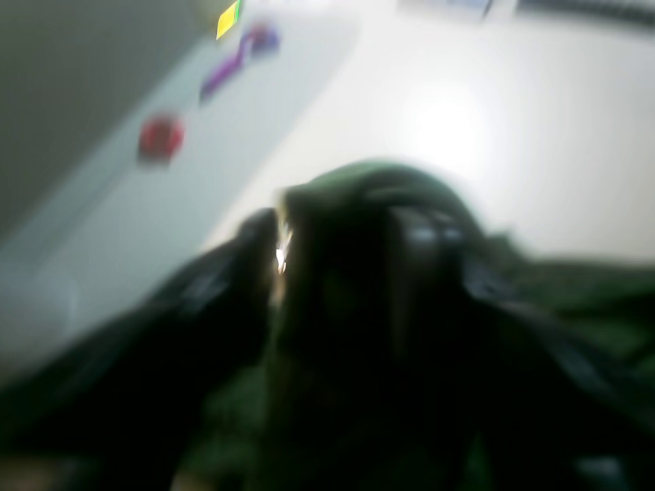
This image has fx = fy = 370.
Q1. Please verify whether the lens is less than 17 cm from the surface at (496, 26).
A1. no

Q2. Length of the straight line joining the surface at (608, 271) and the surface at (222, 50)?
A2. approximately 49.5 cm

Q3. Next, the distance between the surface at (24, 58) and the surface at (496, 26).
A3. approximately 48.6 cm

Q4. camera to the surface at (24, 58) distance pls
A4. approximately 35.7 cm

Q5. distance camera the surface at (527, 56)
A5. approximately 38.4 cm

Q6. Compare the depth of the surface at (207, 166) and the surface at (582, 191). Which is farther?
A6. the surface at (207, 166)

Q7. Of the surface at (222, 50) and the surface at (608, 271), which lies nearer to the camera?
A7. the surface at (608, 271)

